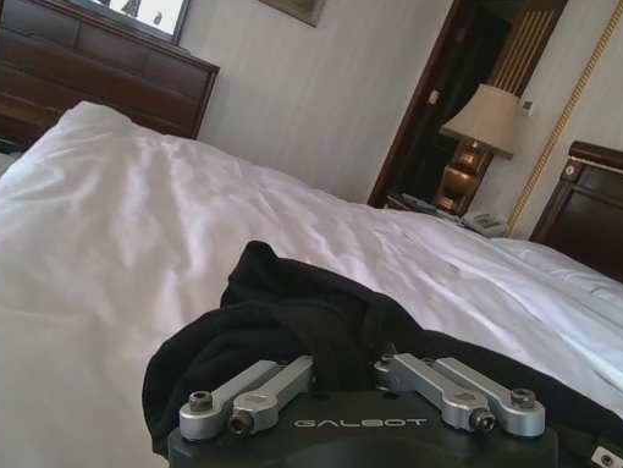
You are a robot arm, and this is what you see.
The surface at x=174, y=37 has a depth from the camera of 313.0 centimeters.
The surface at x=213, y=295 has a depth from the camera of 58.2 centimeters.
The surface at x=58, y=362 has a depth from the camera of 35.6 centimeters.
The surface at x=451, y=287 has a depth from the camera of 107.5 centimeters.
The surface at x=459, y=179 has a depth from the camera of 270.1 centimeters.
